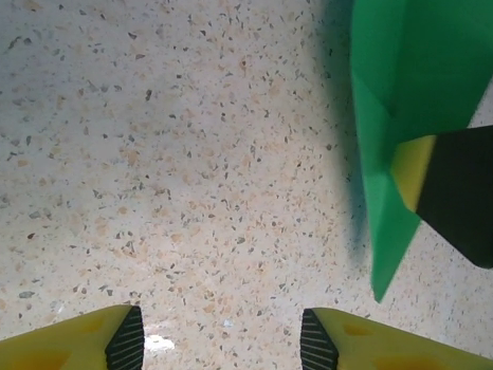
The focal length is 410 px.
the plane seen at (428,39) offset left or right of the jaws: Right: 4.0 in.
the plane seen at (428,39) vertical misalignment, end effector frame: Up: 1.6 in.
